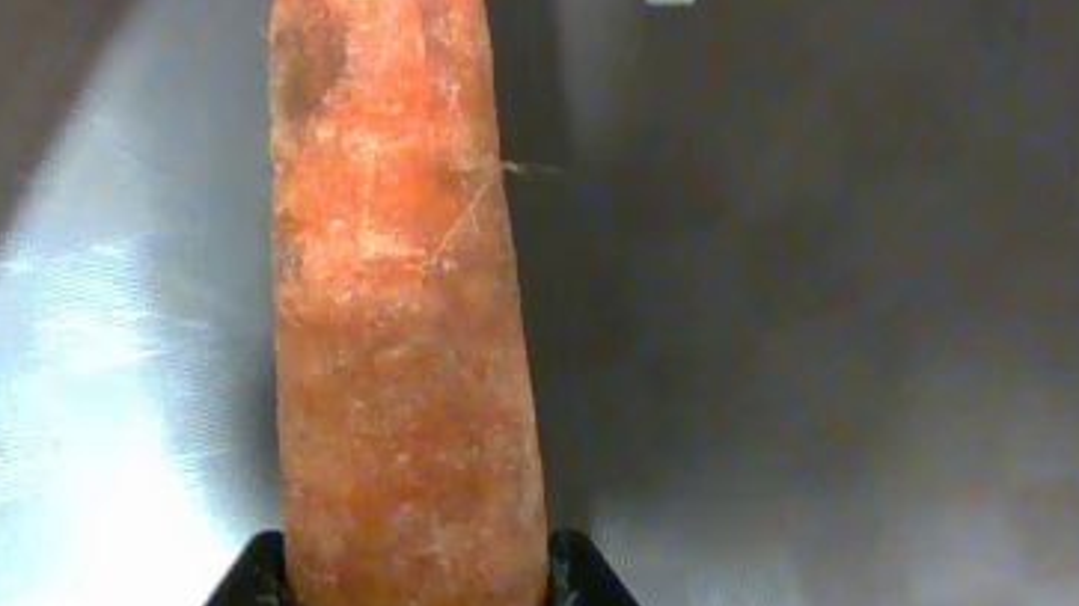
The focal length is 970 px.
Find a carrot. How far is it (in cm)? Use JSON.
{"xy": [408, 420], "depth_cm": 7.9}
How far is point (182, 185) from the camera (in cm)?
10.7
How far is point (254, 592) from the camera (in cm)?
8.0
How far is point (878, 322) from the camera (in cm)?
11.0
